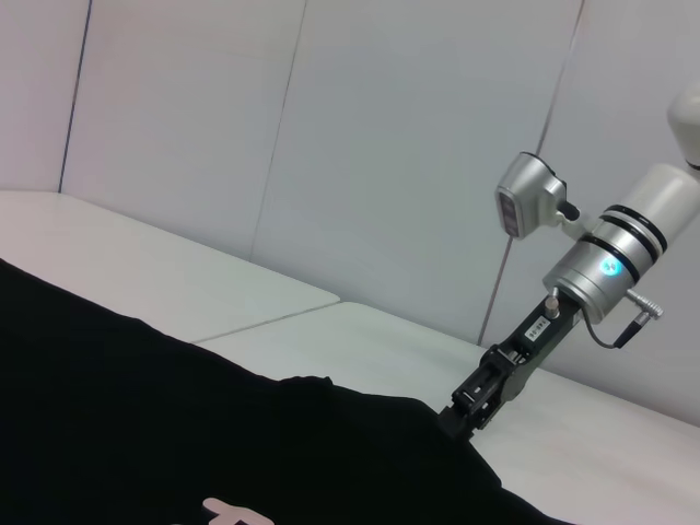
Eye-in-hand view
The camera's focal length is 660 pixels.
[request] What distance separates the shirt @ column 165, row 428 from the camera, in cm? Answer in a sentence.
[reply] From where the picture was taken, the shirt @ column 165, row 428 is about 46.0 cm away.
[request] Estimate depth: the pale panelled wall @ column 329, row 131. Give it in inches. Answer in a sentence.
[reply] From the viewpoint of this photo, the pale panelled wall @ column 329, row 131 is 36.3 in away.
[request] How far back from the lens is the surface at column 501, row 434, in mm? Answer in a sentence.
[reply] The surface at column 501, row 434 has a depth from the camera of 600 mm.
